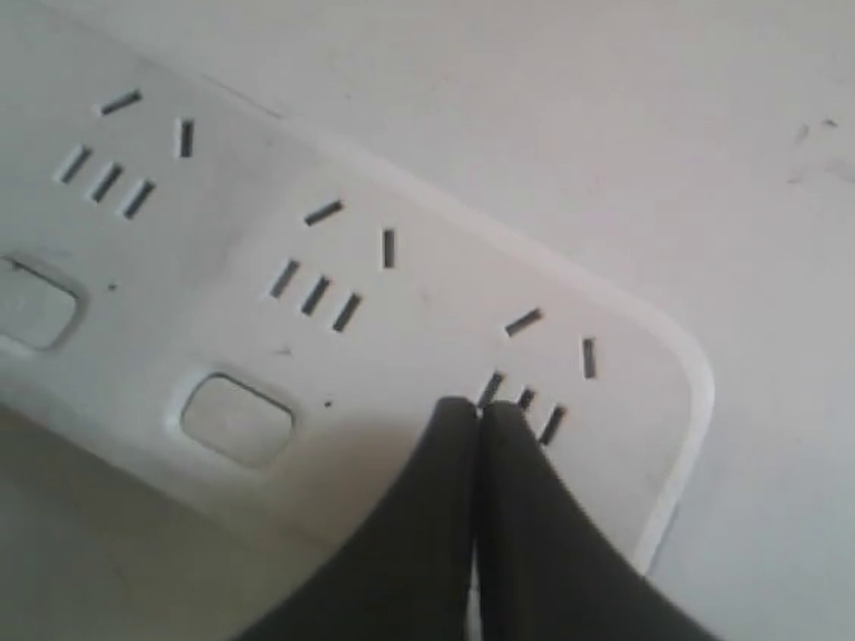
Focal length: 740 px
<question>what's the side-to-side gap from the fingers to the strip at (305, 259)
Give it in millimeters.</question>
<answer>Left by 32 mm</answer>
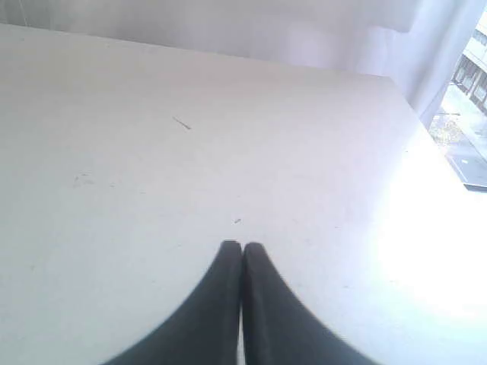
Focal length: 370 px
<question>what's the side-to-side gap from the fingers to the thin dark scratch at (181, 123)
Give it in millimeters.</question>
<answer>Left by 71 mm</answer>
